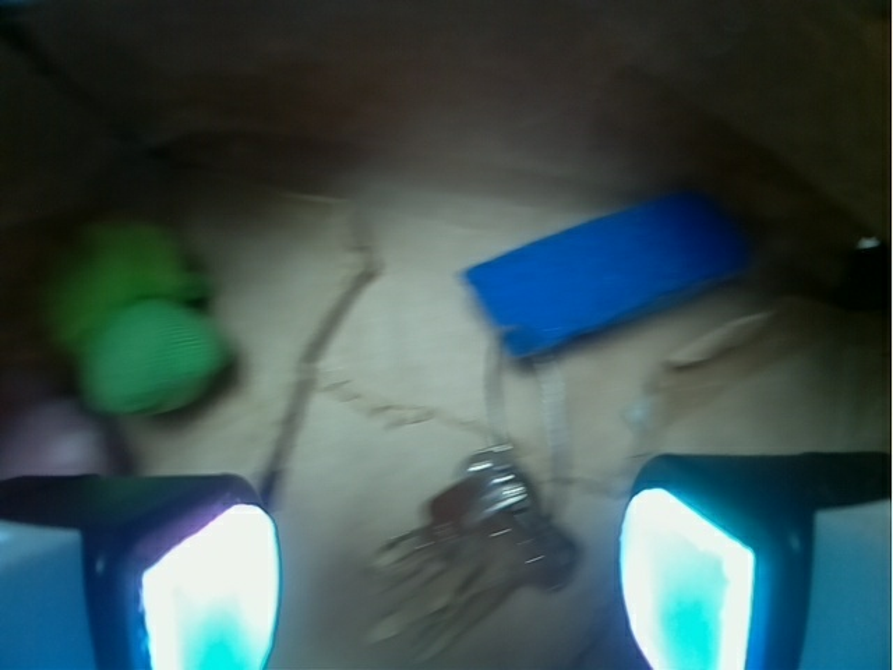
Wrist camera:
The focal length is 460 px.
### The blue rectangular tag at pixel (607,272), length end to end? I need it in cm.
7.0 cm or so.

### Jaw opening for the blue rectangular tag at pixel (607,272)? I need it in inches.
About 1.1 in across.

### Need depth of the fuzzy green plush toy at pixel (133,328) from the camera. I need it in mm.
124 mm or so.

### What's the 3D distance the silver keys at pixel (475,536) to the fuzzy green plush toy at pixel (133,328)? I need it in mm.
Approximately 111 mm.

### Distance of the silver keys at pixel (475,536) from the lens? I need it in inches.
The camera is 5.0 in from the silver keys at pixel (475,536).

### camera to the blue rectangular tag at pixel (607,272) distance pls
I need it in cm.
Roughly 12.0 cm.

